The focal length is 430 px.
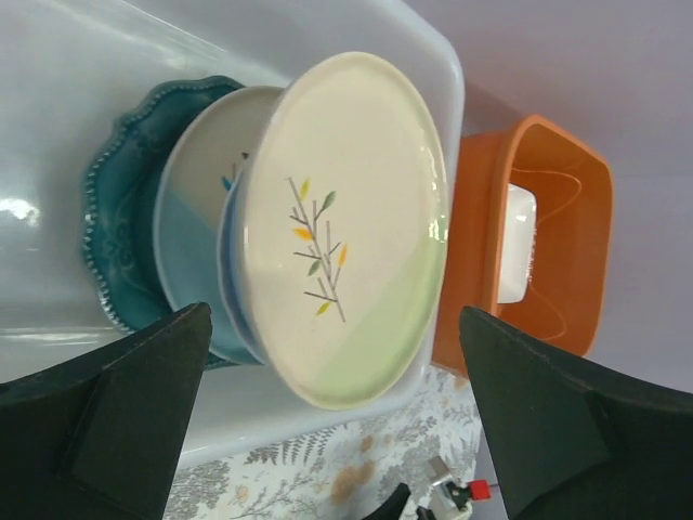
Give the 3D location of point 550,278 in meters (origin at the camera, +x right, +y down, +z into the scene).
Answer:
(0.339, 0.024, 0.673)

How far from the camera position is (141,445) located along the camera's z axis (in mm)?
99

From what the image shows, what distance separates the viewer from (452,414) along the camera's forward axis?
68.6 cm

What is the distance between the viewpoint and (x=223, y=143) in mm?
283

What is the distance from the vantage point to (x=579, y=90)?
436 mm

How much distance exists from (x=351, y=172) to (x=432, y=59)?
0.534 ft

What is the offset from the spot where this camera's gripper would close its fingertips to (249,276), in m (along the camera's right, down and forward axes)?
(-0.038, -0.012, 0.042)

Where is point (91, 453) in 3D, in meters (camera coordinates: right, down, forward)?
(-0.046, 0.035, 0.079)

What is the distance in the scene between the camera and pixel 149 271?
0.874ft

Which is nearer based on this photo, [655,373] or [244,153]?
[244,153]

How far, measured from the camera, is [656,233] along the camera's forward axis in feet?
2.157

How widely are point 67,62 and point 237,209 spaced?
0.183 m

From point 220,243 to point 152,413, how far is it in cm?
14.5

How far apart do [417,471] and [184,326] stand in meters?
0.603

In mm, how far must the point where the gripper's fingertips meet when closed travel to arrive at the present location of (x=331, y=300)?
93

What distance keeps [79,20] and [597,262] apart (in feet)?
2.219

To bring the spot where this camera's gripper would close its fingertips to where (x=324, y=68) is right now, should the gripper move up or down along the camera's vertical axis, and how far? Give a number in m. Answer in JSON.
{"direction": "up", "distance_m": 0.114}

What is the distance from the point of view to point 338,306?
24.7cm

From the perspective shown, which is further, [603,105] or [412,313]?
[603,105]

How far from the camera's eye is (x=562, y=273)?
2.166ft

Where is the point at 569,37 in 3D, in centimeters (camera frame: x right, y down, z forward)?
(19.3, -18.9, 35.1)

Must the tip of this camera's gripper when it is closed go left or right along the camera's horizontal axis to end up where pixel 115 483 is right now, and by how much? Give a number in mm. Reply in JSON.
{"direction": "left", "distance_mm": 45}

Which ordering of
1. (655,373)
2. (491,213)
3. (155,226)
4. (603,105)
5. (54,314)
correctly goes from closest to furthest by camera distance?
(155,226) → (54,314) → (491,213) → (603,105) → (655,373)

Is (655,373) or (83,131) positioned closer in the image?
(83,131)

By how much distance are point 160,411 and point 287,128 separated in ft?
0.443

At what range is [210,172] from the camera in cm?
27.7

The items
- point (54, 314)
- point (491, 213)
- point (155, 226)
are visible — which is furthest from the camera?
point (491, 213)
